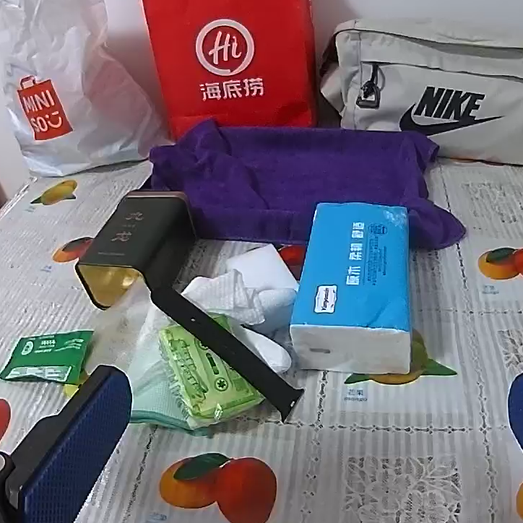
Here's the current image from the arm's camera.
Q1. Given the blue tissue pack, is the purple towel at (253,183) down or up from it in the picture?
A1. Up

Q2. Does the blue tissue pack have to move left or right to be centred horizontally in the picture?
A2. Left

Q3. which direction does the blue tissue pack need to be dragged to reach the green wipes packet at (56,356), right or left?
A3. Left

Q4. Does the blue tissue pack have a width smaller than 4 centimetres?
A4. No

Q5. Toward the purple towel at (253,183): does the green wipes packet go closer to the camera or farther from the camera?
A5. Farther

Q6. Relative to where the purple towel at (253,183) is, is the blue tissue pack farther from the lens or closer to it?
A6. Closer

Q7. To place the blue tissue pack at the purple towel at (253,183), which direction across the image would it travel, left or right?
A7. Left

